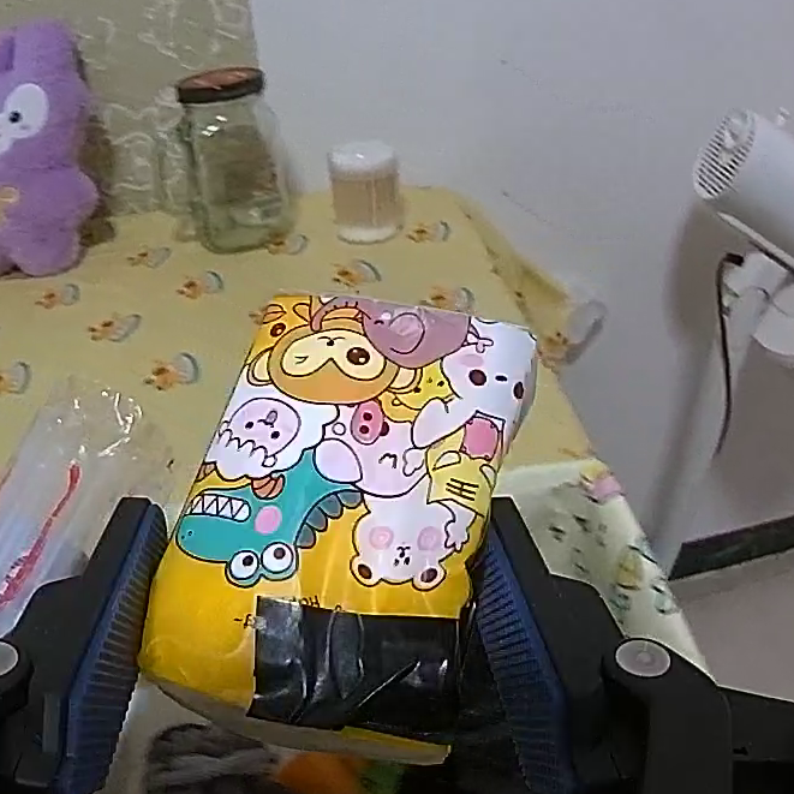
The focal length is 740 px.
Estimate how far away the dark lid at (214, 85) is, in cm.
56.1
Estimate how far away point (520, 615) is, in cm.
8.7
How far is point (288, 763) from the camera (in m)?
0.168
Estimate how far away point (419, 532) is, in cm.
10.2
